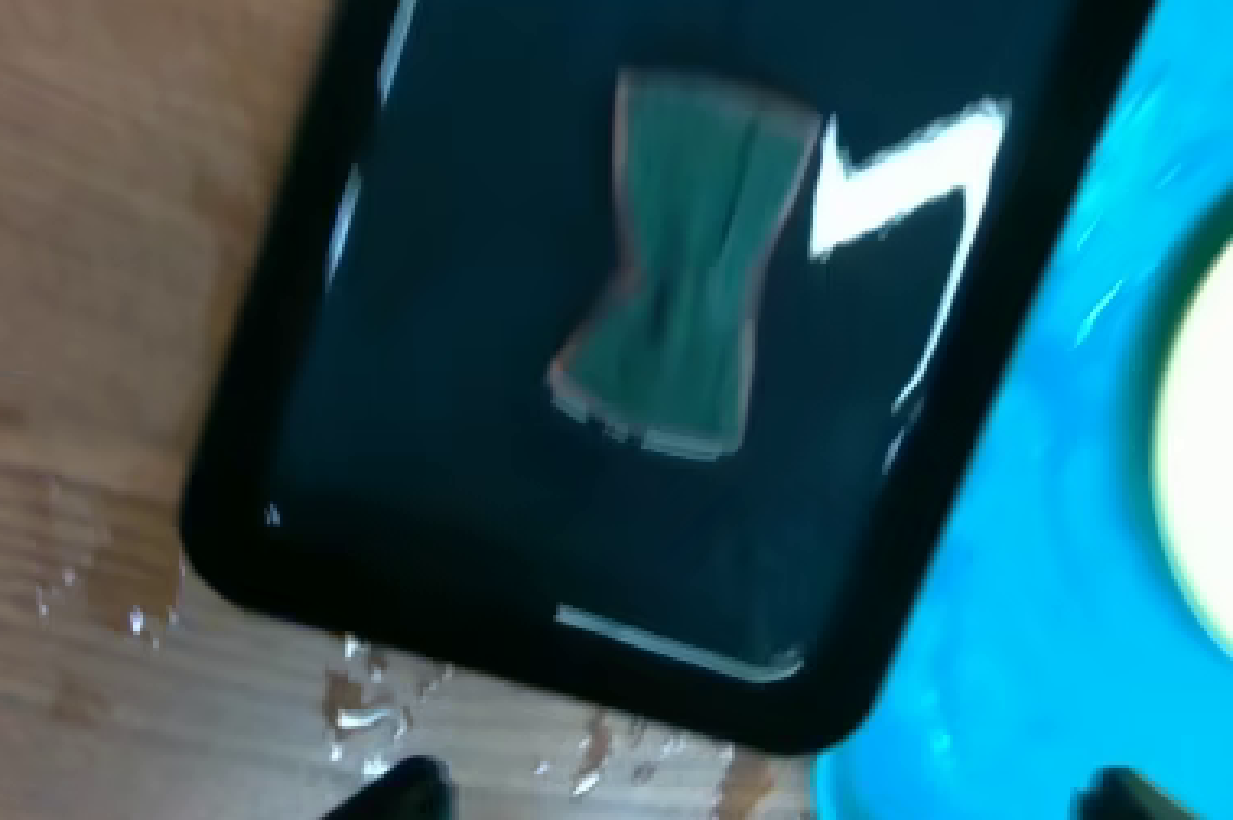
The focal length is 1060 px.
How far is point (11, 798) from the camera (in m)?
0.300
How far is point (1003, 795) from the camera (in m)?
0.345
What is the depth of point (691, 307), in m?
0.279
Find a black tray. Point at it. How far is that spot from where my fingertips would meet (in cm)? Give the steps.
Where the fingertips would meet: pixel (761, 812), depth ≈ 9.5 cm
Black tray: pixel (427, 512), depth ≈ 29.7 cm
Forward = object depth - fingertip depth = 29.7 - 9.5 = 20.2 cm
Right of the fingertips ≈ -9.6 cm
Down from the fingertips ≈ -1.3 cm
Straight-line distance = sqrt(forward^2 + right^2 + down^2) = sqrt(20.2^2 + (-9.6)^2 + (-1.3)^2) = 22.4 cm
